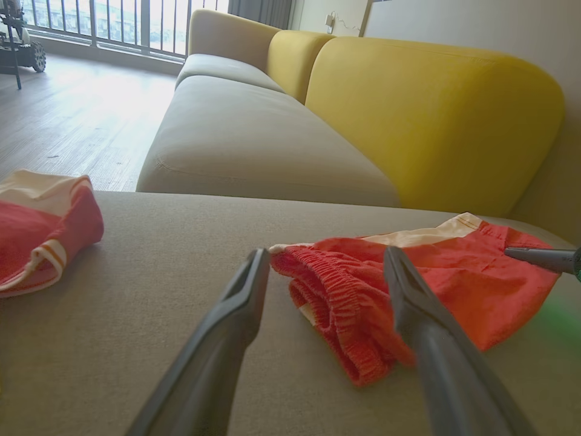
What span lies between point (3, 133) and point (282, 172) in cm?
135.5

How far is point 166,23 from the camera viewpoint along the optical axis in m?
2.934

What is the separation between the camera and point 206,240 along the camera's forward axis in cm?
30.1

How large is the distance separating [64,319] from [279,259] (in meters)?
0.144

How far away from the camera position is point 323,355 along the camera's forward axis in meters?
0.210

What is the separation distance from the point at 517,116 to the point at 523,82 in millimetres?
69

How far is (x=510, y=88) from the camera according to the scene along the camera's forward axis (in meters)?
0.550

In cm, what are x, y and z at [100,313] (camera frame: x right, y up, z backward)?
(-12.9, -6.5, -21.4)

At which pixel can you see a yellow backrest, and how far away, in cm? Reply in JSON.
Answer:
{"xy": [433, 115], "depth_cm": 63.9}

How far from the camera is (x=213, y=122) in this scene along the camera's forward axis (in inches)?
29.30

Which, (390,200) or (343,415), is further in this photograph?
(390,200)

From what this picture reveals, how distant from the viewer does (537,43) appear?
2.243 feet

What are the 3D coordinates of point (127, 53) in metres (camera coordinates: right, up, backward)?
(-1.539, 1.556, -2.872)

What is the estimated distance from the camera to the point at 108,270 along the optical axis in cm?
24.9

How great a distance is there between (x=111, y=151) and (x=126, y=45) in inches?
90.20

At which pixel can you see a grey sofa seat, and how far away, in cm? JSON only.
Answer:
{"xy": [252, 138], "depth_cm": 69.3}

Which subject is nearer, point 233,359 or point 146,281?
point 233,359

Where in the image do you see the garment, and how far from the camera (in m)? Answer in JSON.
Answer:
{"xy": [470, 290], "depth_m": 0.241}

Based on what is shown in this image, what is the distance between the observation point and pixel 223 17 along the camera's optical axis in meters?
2.200

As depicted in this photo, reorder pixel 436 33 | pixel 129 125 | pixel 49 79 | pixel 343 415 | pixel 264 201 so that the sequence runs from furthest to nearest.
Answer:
pixel 49 79, pixel 129 125, pixel 436 33, pixel 264 201, pixel 343 415
